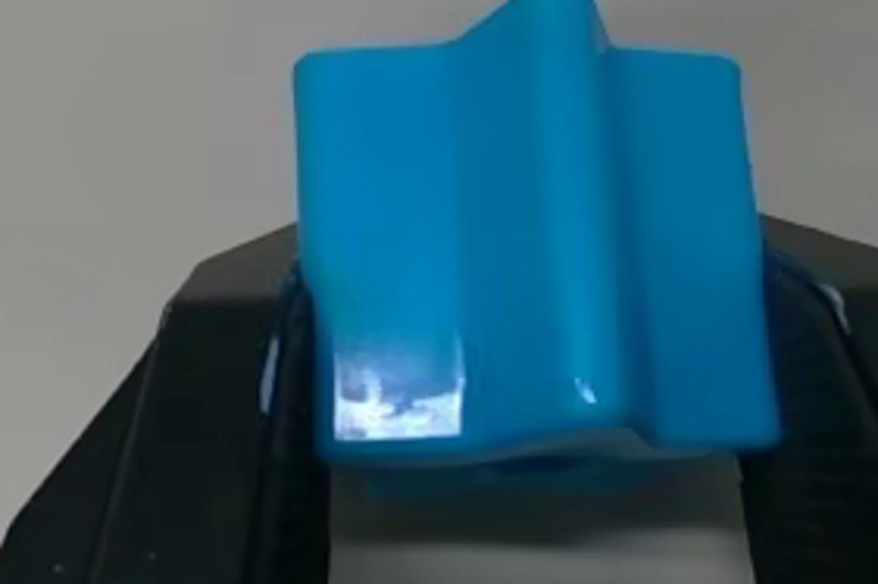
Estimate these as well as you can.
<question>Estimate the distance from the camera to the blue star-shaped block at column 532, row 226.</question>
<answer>The camera is 7.5cm from the blue star-shaped block at column 532, row 226.</answer>
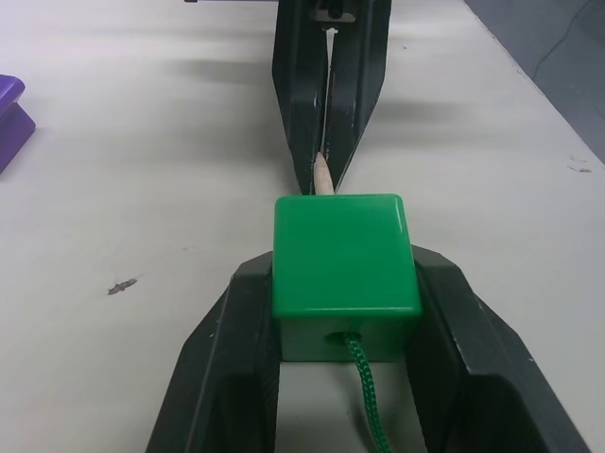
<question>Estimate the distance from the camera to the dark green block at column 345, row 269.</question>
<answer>The camera is 7.3cm from the dark green block at column 345, row 269.</answer>
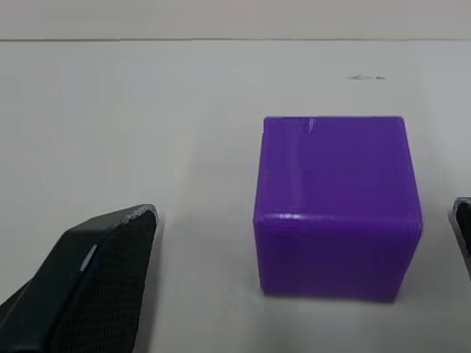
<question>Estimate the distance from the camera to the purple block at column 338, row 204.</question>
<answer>The camera is 8.0cm from the purple block at column 338, row 204.</answer>
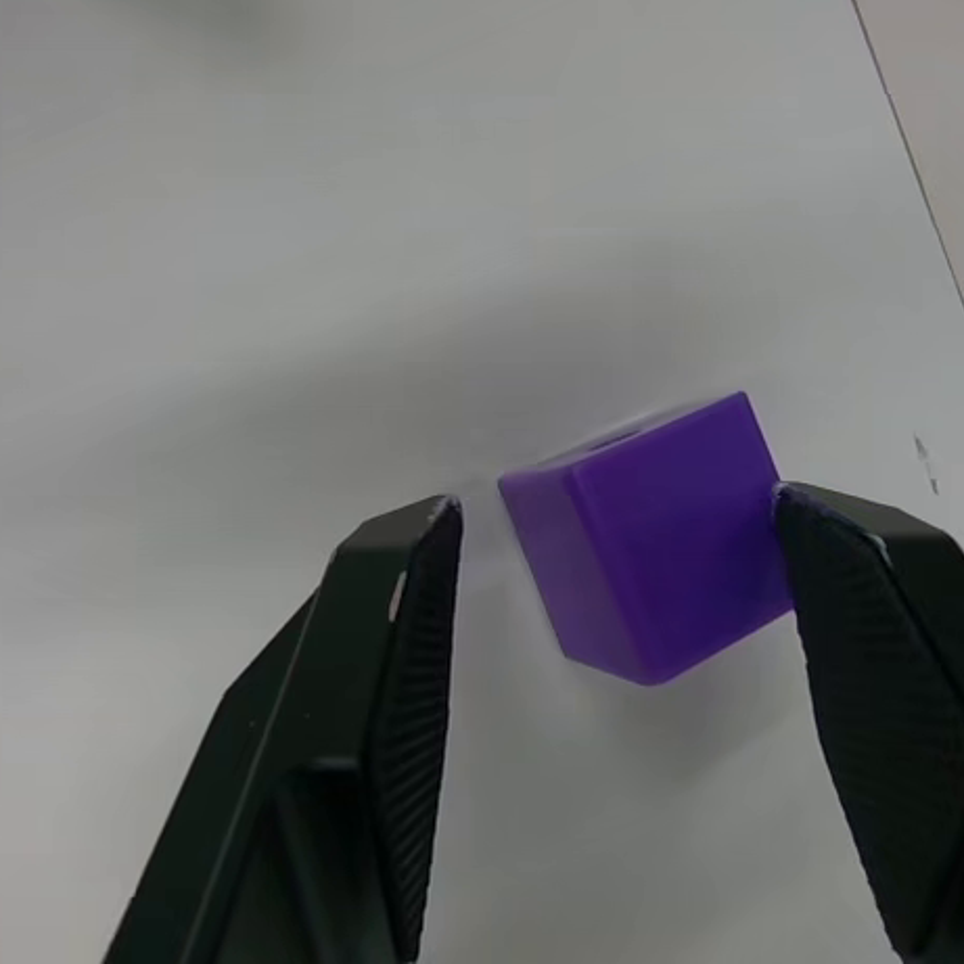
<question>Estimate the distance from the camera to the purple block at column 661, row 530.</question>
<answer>The camera is 10.0cm from the purple block at column 661, row 530.</answer>
